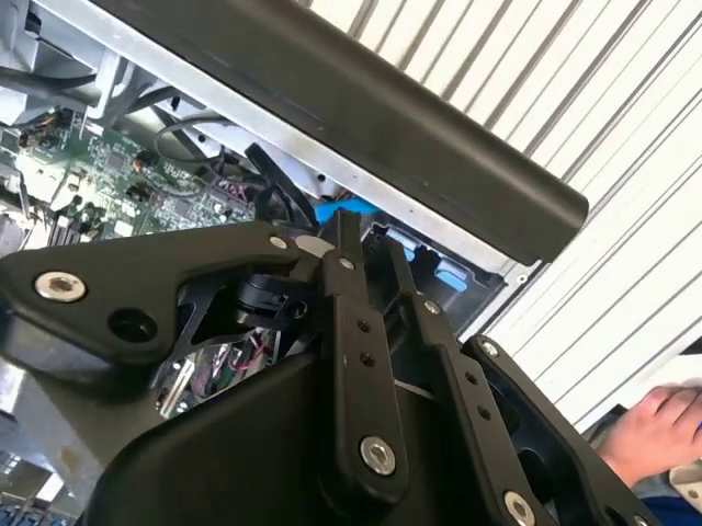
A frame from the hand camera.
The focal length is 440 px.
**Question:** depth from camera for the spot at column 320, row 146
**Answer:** 17.6 centimeters

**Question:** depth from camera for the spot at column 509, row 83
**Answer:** 31.1 centimeters

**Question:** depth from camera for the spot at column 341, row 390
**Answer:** 7.4 centimeters

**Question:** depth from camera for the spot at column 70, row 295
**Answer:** 6.7 centimeters

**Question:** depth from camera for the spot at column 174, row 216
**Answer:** 35.7 centimeters

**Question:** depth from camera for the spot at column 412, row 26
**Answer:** 29.5 centimeters

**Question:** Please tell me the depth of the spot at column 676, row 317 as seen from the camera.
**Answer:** 39.3 centimeters

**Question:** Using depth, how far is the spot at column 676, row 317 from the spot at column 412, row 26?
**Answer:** 34.6 centimeters

